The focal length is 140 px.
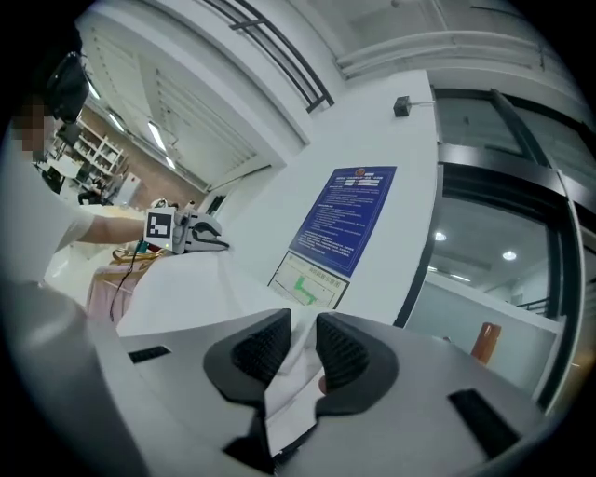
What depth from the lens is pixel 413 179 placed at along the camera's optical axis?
39.0cm

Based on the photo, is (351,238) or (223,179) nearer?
(351,238)

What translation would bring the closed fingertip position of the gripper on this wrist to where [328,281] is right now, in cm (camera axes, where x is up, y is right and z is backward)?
(-7.6, 8.9, -31.4)

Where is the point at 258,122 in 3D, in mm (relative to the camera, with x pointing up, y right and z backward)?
(909, -334, -878)

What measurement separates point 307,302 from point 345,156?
0.73 meters

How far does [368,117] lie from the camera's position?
2.516 ft

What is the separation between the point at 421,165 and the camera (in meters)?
0.39

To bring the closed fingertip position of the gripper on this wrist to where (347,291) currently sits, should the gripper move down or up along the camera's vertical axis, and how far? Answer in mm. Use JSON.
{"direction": "down", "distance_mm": 91}

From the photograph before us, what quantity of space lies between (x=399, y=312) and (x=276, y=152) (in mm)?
1274

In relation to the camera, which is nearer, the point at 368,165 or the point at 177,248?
the point at 177,248

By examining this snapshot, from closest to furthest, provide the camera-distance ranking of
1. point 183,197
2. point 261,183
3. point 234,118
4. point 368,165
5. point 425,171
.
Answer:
1. point 425,171
2. point 368,165
3. point 234,118
4. point 261,183
5. point 183,197

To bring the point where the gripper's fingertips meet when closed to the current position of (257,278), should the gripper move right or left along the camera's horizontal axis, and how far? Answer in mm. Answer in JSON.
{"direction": "left", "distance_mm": 201}

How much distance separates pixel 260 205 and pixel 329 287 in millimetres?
858

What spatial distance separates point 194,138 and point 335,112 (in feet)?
8.11

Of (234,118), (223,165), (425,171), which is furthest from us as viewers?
(223,165)

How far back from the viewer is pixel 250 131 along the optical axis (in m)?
0.93

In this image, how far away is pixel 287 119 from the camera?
3.253 feet

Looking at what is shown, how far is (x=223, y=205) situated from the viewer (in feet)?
6.51

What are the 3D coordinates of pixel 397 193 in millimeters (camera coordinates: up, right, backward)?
(157, 322, -410)

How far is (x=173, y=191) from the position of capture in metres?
4.13

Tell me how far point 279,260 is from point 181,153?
4601 mm

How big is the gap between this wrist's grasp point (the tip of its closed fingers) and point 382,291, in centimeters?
31.1

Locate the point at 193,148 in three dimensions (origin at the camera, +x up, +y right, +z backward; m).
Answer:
(1.972, -2.337, -2.274)

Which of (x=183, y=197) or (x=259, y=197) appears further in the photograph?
(x=183, y=197)

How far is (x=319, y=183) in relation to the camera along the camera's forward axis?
0.70m

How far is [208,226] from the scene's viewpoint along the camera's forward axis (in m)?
0.31

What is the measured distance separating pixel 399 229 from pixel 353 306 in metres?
0.26
